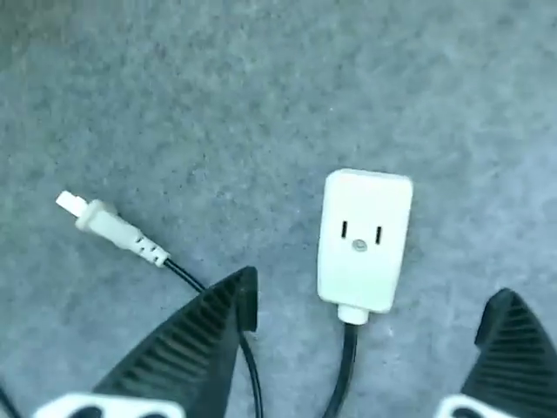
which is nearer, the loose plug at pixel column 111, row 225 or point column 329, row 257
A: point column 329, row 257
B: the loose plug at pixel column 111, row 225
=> A
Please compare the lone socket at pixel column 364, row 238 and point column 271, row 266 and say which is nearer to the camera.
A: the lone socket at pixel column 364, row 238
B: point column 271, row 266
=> A
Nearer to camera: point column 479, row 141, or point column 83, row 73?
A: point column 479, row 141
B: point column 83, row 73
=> A
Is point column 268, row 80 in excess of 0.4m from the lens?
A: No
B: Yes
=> A
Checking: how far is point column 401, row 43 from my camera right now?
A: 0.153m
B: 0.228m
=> A
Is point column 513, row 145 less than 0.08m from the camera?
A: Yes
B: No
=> B
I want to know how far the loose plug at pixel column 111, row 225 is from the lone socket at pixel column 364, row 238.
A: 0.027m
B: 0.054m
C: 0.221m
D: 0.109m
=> D
